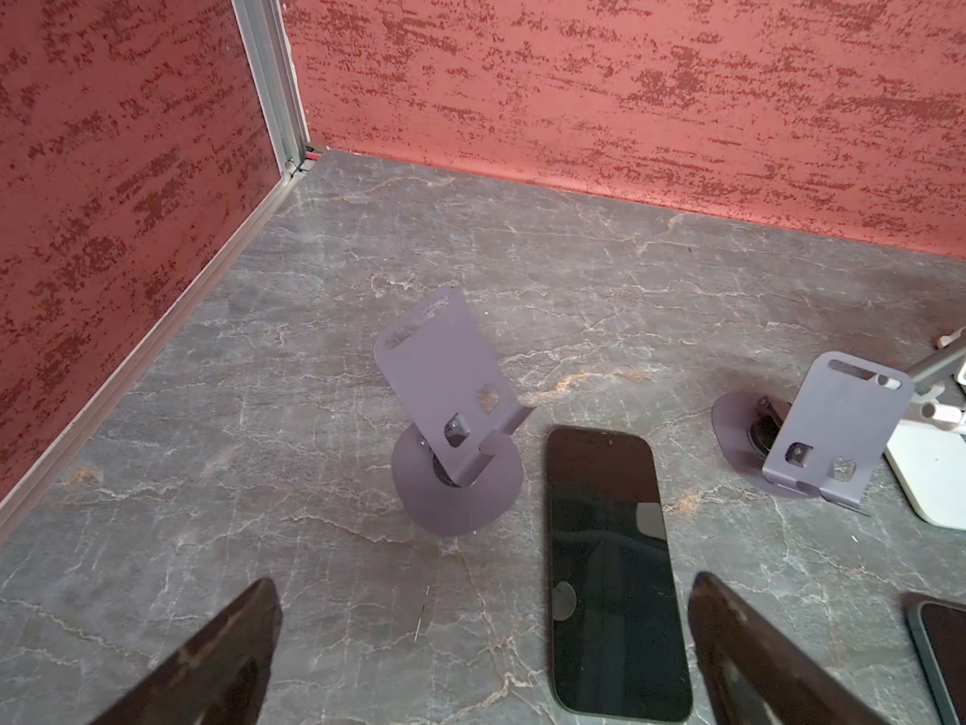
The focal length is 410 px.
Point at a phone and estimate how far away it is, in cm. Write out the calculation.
Pixel: (616, 628)
Edge pixels: (548, 577), (672, 572)
Size in the image = sqrt((672 - 548)**2 + (577 - 572)**2) = 124 px
Real size ~ 7.3 cm
Distance = focal length * real size / size in the image = 410 * 7.3 / 124 = 24.1 cm
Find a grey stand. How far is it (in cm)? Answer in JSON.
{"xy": [458, 471], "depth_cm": 21.1}
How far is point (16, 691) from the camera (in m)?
0.19
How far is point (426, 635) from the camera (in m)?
0.22
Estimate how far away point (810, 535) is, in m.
0.27
